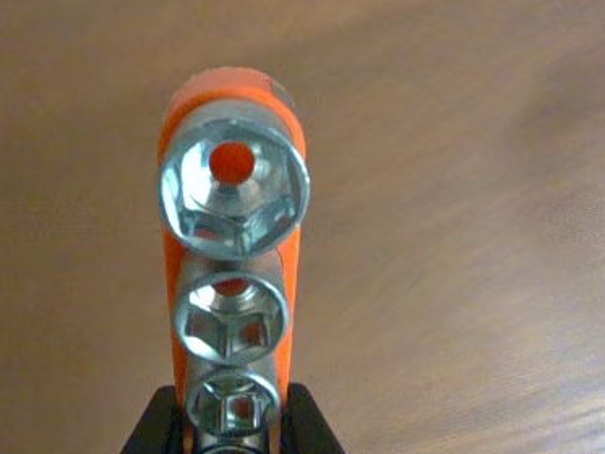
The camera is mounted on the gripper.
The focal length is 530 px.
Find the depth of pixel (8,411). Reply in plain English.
Estimated at 30.6 cm.

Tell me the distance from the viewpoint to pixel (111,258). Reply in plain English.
I'd say 30.6 cm.

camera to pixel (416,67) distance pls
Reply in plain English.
Approximately 30.9 cm.

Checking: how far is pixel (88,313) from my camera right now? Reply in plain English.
The camera is 30.6 cm from pixel (88,313).

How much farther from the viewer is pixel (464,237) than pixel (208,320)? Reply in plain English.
Around 24.2 cm deeper.

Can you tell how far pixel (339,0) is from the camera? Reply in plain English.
The camera is 30.7 cm from pixel (339,0).

